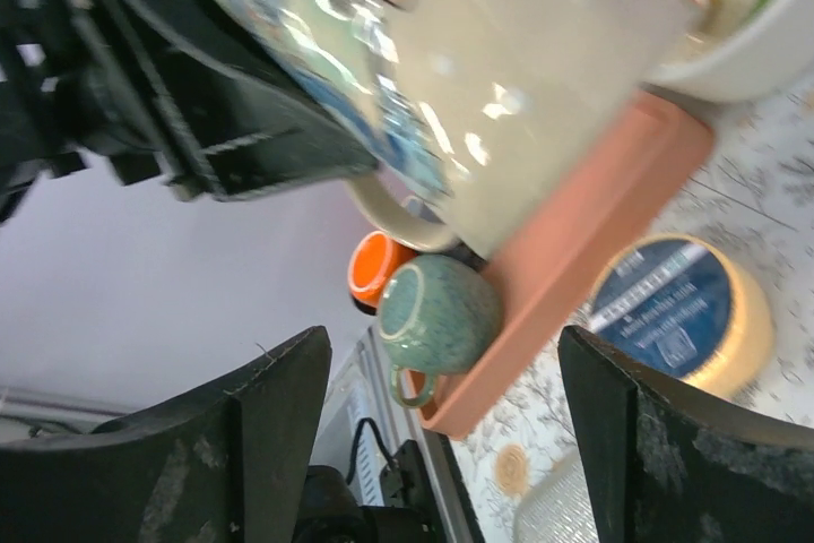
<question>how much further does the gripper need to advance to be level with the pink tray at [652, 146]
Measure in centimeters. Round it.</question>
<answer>24 cm.</answer>
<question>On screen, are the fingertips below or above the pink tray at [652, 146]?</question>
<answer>Below.</answer>
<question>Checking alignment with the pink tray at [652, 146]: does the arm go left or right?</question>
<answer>Right.</answer>
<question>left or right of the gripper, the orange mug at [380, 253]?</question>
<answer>Left.</answer>
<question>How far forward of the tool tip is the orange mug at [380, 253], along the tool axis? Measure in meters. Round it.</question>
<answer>0.26 m.</answer>
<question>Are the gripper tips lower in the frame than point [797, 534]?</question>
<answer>No.</answer>
